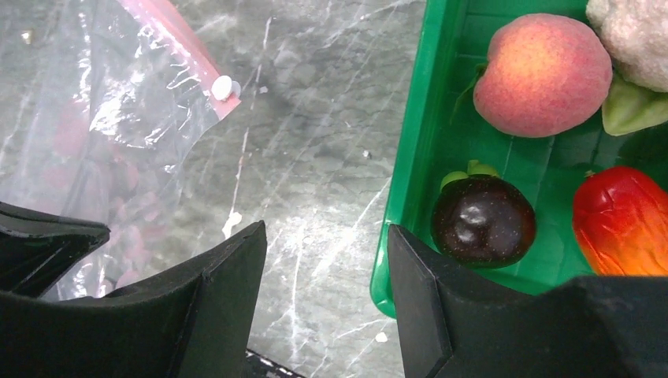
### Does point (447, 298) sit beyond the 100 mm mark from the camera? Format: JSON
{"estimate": false}

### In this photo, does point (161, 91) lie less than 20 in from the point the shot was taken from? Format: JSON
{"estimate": true}

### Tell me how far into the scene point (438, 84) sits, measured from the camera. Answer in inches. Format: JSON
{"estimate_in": 9.2}

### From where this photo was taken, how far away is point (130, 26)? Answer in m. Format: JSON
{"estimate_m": 0.351}

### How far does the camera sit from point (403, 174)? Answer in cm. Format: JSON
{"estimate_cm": 21.5}

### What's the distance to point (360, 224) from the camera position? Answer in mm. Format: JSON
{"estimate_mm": 294}

